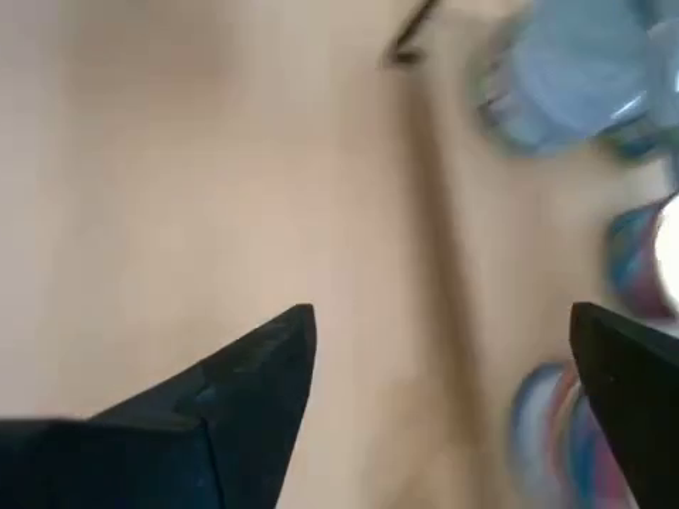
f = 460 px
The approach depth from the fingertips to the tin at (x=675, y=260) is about seventeen centimetres.
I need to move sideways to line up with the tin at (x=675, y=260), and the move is sixteen centimetres to the right.
